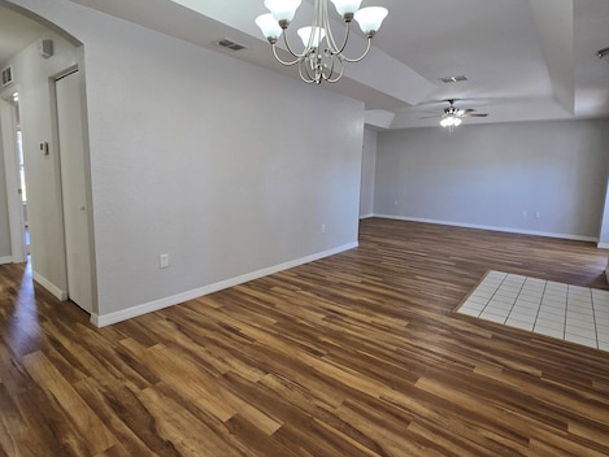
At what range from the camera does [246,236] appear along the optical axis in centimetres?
402

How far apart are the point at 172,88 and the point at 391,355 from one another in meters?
2.78

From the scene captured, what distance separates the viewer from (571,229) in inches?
296

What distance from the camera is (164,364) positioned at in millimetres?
2381

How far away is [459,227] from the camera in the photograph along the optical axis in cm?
840

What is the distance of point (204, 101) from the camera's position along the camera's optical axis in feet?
10.9

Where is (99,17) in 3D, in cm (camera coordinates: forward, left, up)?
(254, 150, 154)

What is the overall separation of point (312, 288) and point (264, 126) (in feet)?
6.15

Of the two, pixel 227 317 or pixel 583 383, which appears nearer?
pixel 583 383

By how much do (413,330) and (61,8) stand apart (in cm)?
350

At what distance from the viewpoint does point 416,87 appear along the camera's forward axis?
5.23 m

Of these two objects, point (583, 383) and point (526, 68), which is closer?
point (583, 383)

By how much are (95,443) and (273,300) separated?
201 cm

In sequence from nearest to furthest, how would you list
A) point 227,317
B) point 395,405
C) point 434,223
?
point 395,405, point 227,317, point 434,223

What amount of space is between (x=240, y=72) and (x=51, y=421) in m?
3.20

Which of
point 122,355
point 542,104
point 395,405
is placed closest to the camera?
point 395,405

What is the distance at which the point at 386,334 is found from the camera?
2946 mm

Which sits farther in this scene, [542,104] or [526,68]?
[542,104]

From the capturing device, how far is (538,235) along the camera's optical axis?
7.71 m

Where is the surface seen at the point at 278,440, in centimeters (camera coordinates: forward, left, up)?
(179, 13, -104)

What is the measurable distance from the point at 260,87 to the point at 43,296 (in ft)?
9.98

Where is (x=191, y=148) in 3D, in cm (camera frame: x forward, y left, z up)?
(328, 105, 74)

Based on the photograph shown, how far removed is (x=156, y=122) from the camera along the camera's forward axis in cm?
298
